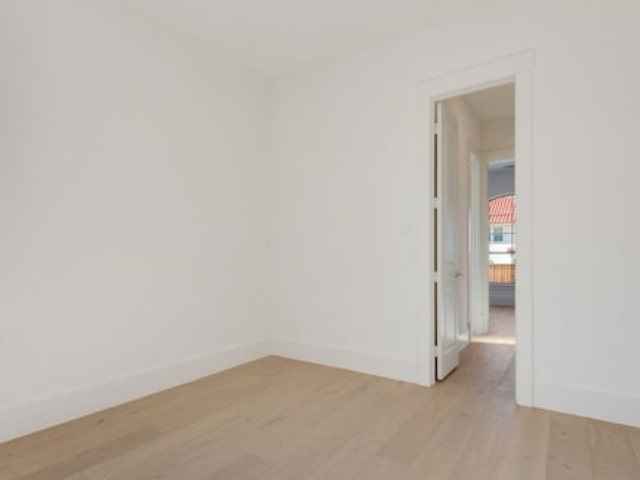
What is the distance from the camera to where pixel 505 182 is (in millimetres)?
10173

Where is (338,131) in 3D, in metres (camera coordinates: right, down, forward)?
(0.17, -1.10, 4.11)

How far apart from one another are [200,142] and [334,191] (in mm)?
1402

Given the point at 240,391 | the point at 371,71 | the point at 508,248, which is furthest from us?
the point at 508,248

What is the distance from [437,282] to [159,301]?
2.44 metres

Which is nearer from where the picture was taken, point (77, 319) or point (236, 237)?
point (77, 319)

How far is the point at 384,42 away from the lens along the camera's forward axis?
152 inches

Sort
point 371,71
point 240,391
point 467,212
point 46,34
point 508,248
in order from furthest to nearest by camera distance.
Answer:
point 508,248, point 467,212, point 371,71, point 240,391, point 46,34

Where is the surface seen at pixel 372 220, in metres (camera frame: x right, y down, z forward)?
(0.49, -0.19, 3.88)

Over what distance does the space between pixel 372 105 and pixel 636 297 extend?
2567 millimetres

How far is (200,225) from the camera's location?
3.65 m

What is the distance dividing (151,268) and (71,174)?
3.08ft

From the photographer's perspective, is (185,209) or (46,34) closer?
(46,34)

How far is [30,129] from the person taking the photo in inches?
95.9

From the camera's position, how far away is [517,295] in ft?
10.3

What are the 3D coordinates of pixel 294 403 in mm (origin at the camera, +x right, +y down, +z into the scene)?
(-210, 1269, 2982)

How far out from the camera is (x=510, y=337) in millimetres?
5736

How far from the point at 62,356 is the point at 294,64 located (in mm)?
3466

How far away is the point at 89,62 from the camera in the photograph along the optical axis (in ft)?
9.18

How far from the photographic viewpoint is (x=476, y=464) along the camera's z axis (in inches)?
85.9

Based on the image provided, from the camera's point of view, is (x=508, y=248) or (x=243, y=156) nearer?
(x=243, y=156)

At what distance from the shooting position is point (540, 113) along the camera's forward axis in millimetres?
3124

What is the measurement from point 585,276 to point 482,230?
3151 millimetres
